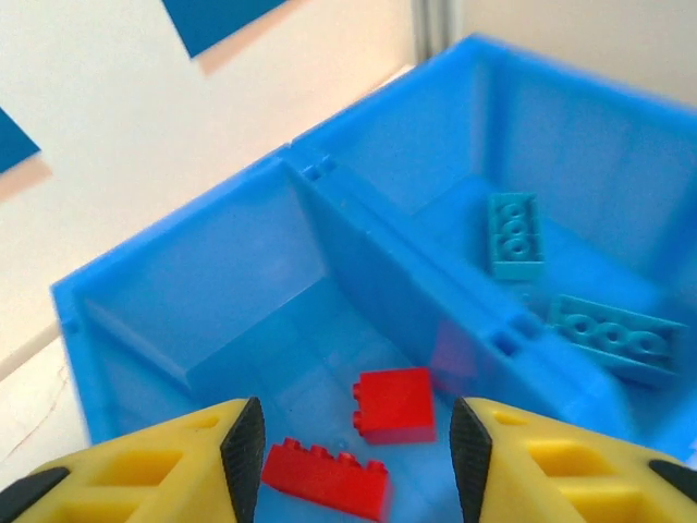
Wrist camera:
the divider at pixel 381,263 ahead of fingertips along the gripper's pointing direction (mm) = 115
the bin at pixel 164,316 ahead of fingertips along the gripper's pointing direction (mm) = 150
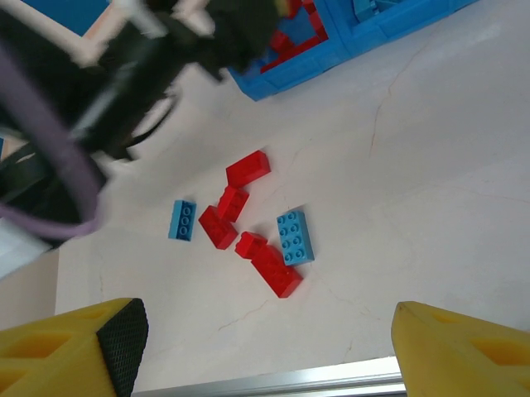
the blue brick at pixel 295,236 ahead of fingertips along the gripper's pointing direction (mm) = 267
